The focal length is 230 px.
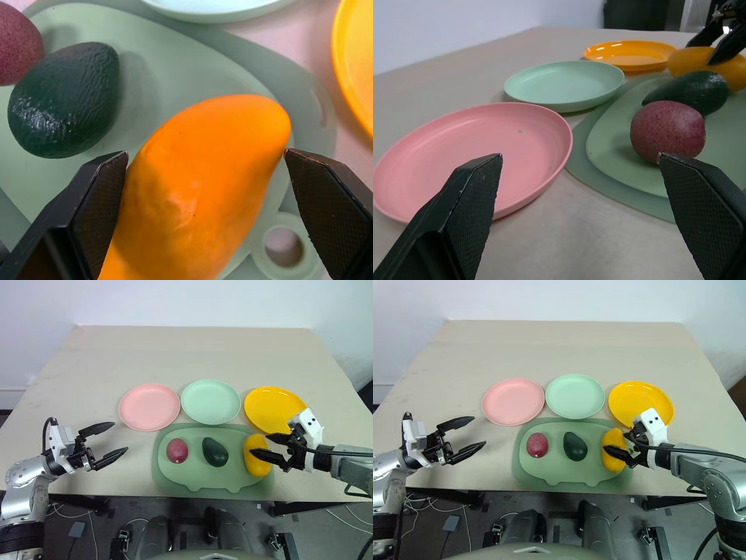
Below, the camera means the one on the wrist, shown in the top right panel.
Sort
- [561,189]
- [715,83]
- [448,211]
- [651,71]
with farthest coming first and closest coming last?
[651,71] → [715,83] → [561,189] → [448,211]

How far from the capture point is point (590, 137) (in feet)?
0.83

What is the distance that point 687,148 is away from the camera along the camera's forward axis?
0.19 metres

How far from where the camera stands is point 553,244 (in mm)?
159

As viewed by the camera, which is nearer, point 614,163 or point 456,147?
point 614,163

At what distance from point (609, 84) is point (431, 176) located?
0.907 feet

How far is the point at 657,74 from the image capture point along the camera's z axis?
0.40 m

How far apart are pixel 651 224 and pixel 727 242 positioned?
0.364ft

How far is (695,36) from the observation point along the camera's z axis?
360 millimetres

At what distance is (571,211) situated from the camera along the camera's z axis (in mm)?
181

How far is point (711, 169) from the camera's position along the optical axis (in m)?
0.07

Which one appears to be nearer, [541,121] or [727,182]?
[727,182]

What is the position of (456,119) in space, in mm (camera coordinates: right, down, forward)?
(-136, -29, 300)

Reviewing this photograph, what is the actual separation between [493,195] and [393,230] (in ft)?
0.47

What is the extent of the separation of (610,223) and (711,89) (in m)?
0.19

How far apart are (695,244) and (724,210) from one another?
22 millimetres

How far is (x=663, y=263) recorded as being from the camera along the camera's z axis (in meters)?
0.14

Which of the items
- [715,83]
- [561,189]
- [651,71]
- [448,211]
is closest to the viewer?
[448,211]

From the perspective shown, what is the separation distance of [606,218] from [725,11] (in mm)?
335

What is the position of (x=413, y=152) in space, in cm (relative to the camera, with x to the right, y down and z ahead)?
(-16.3, 1.3, 25.2)

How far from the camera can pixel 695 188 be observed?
74 millimetres

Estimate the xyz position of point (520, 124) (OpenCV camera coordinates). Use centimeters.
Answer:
(-5.0, -2.1, 28.8)

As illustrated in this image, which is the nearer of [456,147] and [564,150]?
[564,150]
